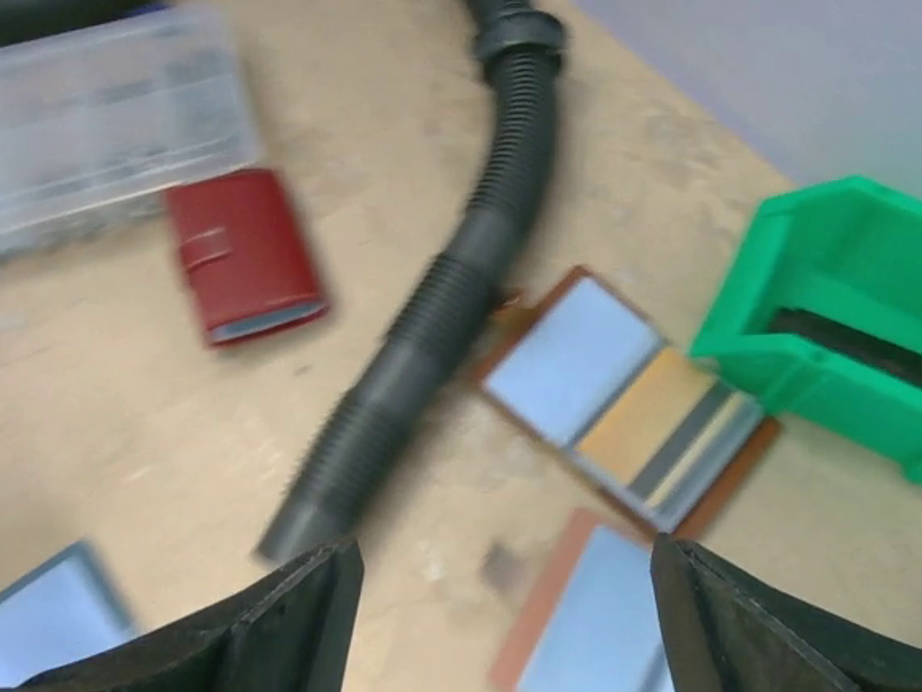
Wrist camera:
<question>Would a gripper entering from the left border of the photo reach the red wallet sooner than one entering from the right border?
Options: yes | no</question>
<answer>yes</answer>
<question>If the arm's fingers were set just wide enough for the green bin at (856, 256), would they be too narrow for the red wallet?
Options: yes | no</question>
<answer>no</answer>
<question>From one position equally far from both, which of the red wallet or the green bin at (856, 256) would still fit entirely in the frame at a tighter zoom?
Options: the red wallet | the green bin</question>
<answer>the red wallet</answer>
